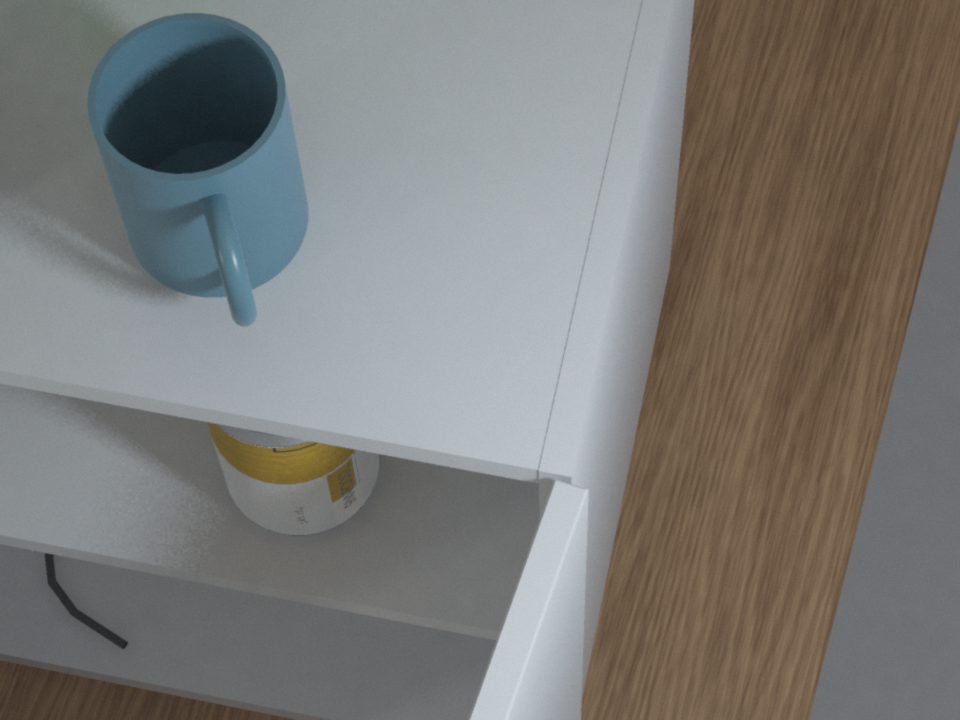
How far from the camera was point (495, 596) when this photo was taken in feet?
3.571

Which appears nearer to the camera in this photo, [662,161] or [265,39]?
[265,39]

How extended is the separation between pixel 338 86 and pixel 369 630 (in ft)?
1.320

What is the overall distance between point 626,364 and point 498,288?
20.5 cm

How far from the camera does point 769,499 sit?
4.365 feet

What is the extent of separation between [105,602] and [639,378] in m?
0.322

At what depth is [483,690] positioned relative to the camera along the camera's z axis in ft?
2.839

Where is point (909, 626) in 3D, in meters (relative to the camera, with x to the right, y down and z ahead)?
(0.360, 0.223, 1.956)

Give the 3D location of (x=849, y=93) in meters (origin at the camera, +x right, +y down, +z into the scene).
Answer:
(0.229, -0.165, 1.450)

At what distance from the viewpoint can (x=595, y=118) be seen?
3.197 feet

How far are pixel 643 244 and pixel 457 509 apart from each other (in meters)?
0.153

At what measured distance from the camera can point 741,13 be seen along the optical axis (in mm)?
1479

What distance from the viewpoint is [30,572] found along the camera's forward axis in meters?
1.309

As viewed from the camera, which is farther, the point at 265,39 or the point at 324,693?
the point at 324,693

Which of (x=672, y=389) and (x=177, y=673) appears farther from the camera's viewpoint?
(x=672, y=389)

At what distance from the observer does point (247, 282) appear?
871mm

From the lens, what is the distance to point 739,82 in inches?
57.31
